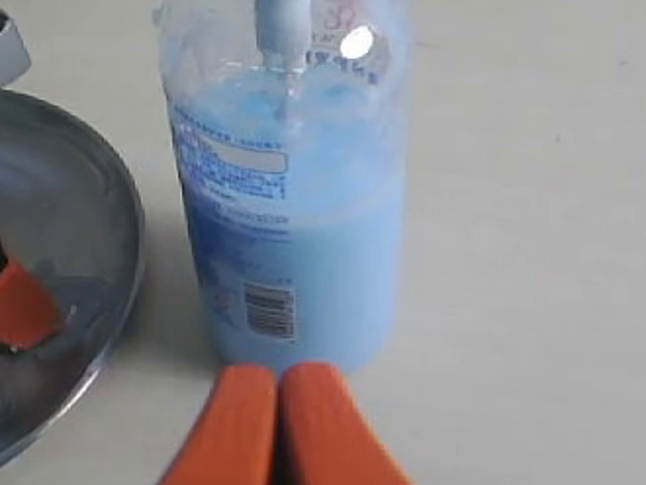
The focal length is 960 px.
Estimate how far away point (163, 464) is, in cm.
39.3
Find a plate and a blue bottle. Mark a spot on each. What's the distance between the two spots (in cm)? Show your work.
Plate: pixel (85, 198), depth ≈ 49.1 cm
Blue bottle: pixel (286, 190), depth ≈ 31.8 cm
Gap across the image ≈ 9.9 cm
Depth gap = 49.1 - 31.8 = 17.3 cm
Total distance = √(gap across the image² + depth gap²) = √(9.9² + 17.3²) = 19.9 cm
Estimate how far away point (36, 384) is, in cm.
42.0
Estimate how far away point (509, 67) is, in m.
0.546
